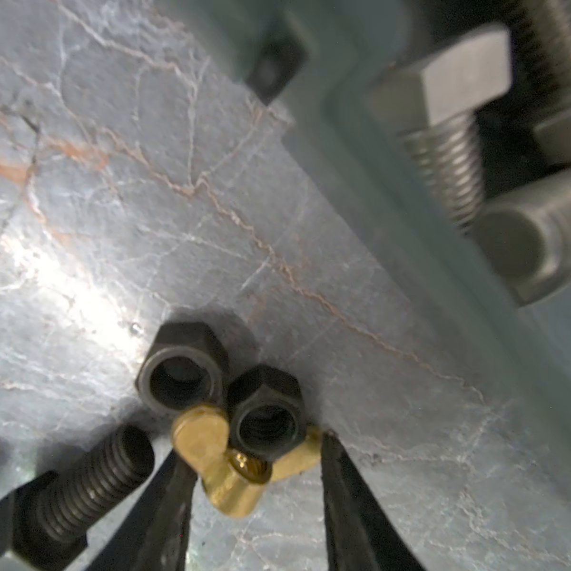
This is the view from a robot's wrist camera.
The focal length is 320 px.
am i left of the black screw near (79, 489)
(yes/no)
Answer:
no
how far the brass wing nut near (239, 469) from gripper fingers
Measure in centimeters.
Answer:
The distance separating the brass wing nut near (239, 469) from the fingertips is 1.2 cm.
